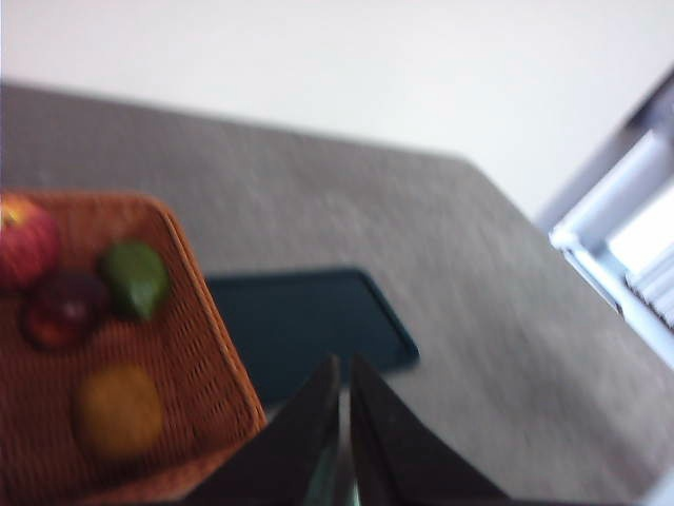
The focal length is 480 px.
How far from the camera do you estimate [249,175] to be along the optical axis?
2.345ft

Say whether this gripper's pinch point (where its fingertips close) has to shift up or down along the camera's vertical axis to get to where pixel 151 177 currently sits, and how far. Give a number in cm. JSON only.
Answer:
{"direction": "up", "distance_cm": 12.6}

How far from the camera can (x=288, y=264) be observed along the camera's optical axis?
0.610m

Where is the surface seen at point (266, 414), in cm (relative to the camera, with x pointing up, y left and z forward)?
(-14.8, 7.2, 44.1)

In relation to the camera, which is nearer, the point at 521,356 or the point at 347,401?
the point at 347,401

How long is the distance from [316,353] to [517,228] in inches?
27.22

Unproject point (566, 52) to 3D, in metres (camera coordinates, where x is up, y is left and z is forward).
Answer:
(0.468, -0.513, 1.116)

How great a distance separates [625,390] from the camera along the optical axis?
771 millimetres

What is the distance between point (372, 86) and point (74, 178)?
1.864 feet

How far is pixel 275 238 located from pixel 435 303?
0.252m

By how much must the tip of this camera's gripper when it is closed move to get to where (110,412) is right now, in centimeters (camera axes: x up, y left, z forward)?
(-8.0, 16.3, 20.8)

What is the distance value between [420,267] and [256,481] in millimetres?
692

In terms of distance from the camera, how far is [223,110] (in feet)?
2.641

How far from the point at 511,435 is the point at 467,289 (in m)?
0.252

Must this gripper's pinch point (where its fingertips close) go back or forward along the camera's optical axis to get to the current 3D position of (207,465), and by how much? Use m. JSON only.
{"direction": "forward", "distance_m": 0.201}

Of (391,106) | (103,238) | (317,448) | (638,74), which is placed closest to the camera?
(317,448)

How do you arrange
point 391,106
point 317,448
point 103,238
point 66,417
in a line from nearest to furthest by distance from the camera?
point 317,448 < point 66,417 < point 103,238 < point 391,106

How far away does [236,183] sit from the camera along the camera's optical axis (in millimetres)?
684

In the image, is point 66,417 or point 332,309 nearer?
point 66,417

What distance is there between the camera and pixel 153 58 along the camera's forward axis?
0.680 m

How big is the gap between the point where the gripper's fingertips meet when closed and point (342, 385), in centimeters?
39.8

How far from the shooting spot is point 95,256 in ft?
1.532

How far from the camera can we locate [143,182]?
1.950 feet

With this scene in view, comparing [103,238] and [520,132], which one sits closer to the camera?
[103,238]

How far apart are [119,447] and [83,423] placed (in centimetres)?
3.3

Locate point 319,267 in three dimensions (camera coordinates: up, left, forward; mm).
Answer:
(-18, 34, 635)

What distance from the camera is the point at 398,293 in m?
0.675
